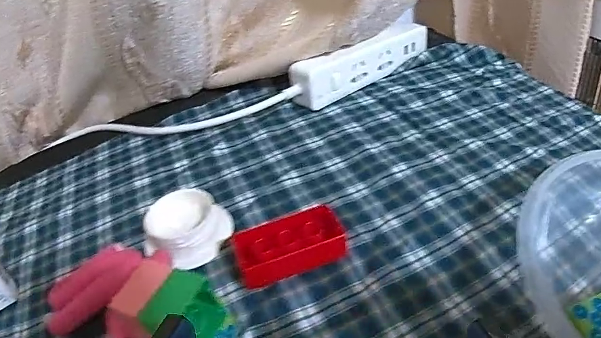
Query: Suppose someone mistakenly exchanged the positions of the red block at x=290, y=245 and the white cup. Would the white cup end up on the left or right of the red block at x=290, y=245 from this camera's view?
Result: right
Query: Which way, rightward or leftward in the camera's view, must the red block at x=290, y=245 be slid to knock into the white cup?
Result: leftward
